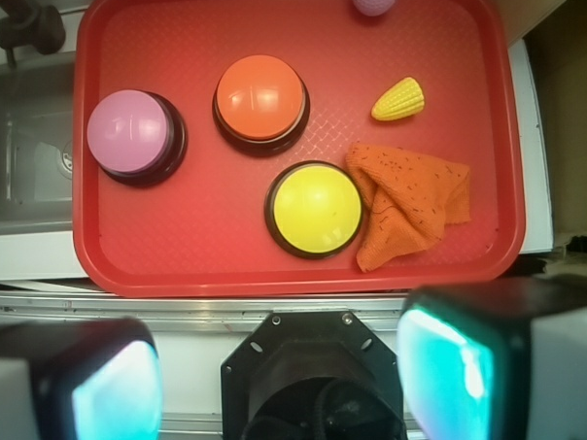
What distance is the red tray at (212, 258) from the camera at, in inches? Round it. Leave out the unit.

11

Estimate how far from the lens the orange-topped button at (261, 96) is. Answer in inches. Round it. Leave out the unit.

10

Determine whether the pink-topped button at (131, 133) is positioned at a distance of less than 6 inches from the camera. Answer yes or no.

no

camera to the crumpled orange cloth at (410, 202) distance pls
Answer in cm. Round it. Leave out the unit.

26

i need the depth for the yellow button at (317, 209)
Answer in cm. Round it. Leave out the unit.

26

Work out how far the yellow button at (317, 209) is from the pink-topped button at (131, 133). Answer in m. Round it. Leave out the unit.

0.16

